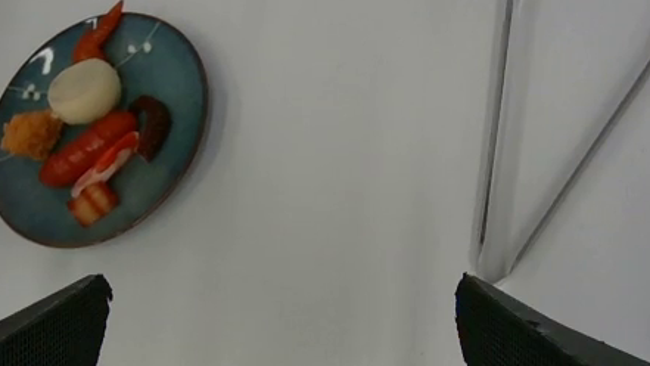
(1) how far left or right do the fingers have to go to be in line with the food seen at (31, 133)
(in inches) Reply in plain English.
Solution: The lateral shift required before the jaws line up with the food seen at (31, 133) is 8.1 inches left.
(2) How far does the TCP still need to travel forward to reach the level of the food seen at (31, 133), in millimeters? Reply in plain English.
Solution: The approach-axis offset between the TCP and the food seen at (31, 133) is 266 millimeters.
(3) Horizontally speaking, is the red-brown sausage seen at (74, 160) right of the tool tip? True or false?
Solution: False
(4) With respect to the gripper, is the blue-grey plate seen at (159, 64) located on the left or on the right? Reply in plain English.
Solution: Aligning the TCP with the blue-grey plate seen at (159, 64) requires a shift to the left.
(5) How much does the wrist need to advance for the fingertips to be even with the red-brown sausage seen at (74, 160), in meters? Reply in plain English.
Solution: Along where the gripper points, the separation between its tips and the red-brown sausage seen at (74, 160) is 0.241 meters.
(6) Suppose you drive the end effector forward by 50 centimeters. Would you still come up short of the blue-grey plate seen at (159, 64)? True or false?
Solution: False
